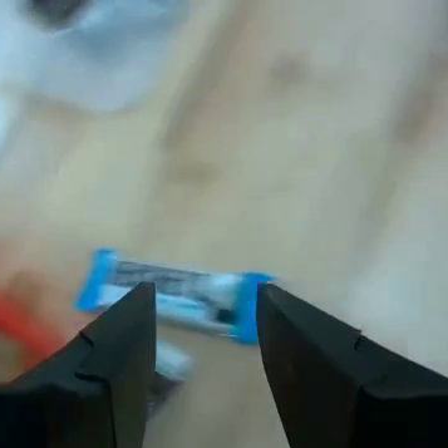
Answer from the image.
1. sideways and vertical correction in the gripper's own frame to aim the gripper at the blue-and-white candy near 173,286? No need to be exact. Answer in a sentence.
It's 1 cm left and 4 cm down.
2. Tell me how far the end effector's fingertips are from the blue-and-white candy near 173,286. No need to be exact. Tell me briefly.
About 9 cm straight-line.
